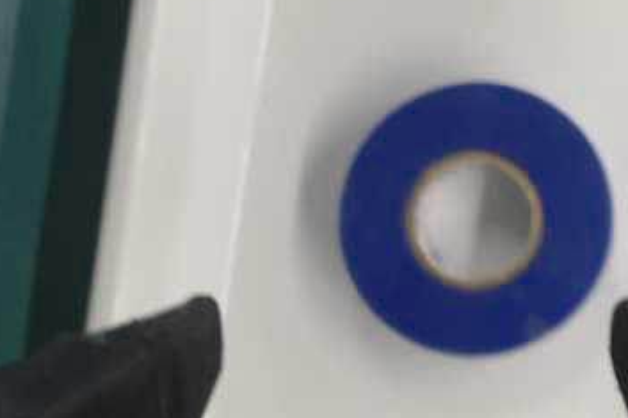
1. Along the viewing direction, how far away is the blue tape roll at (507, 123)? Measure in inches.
I'd estimate 11.9 inches.
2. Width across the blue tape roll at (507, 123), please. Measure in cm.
That'd be about 7.3 centimeters.
